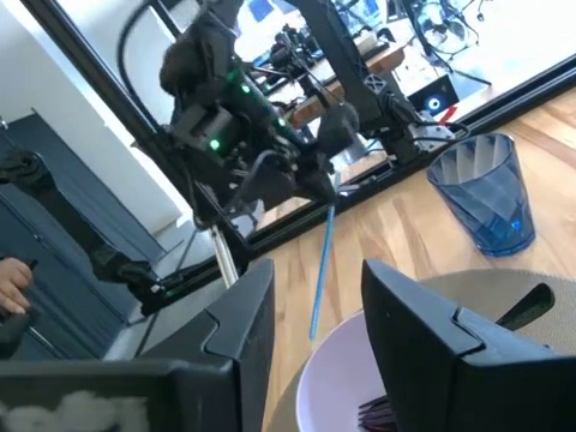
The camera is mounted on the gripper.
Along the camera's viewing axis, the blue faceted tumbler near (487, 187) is 37.5 centimetres out.
